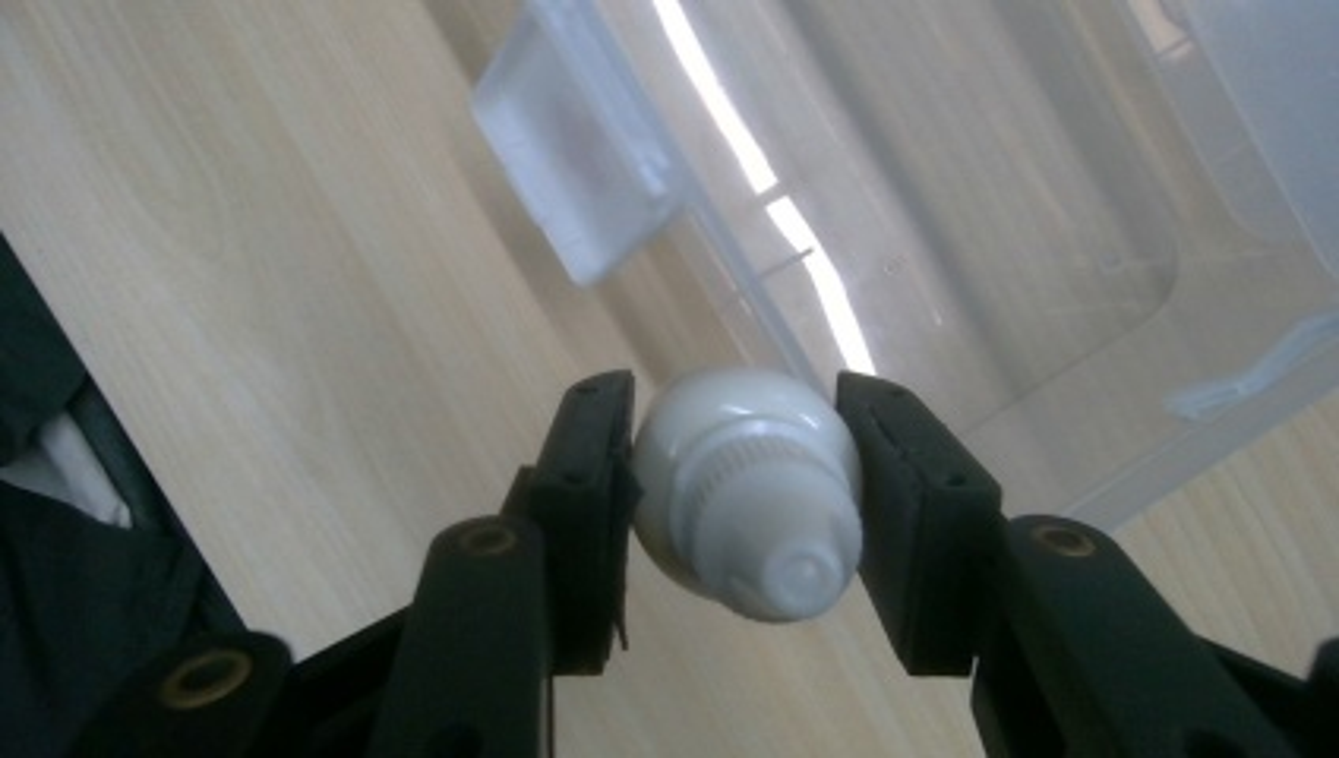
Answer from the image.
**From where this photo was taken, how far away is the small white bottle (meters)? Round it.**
about 0.08 m

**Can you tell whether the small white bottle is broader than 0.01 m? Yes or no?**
yes

